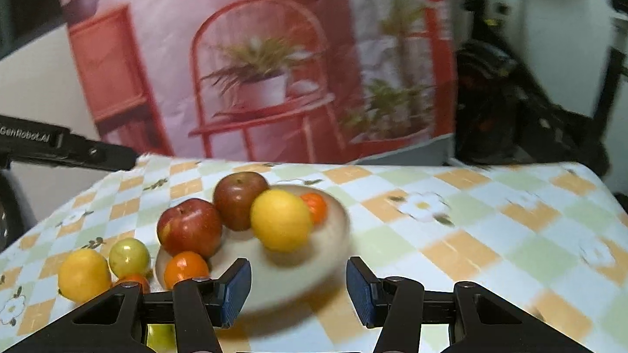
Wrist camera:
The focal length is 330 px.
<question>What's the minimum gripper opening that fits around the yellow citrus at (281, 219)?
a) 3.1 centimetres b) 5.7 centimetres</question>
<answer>b</answer>
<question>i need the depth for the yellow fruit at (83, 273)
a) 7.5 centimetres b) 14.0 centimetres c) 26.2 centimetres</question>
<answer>c</answer>
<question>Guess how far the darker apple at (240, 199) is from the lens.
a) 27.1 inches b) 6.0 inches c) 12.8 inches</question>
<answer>c</answer>
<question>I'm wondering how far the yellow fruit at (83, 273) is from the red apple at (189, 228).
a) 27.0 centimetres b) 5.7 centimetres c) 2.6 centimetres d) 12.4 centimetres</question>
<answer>d</answer>
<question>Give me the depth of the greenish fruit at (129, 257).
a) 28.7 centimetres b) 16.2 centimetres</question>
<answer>a</answer>
